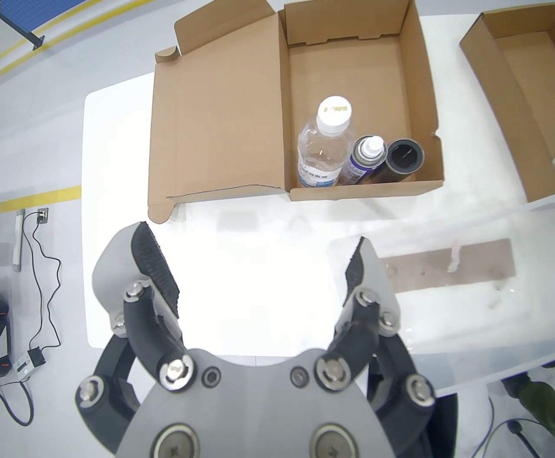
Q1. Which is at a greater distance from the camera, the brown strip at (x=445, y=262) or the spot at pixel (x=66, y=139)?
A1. The spot at pixel (x=66, y=139) is further.

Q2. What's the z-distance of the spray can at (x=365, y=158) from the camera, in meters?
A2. The camera is 0.255 meters from the spray can at (x=365, y=158).

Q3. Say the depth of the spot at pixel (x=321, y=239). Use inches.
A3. It's 14.1 inches away.

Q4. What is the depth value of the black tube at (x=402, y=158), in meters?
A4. 0.286 meters, roughly.

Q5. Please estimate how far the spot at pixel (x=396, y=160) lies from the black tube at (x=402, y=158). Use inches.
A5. Straight line: 0.3 inches.

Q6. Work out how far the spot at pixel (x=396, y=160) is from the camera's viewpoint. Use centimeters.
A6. Around 28.7 centimeters.

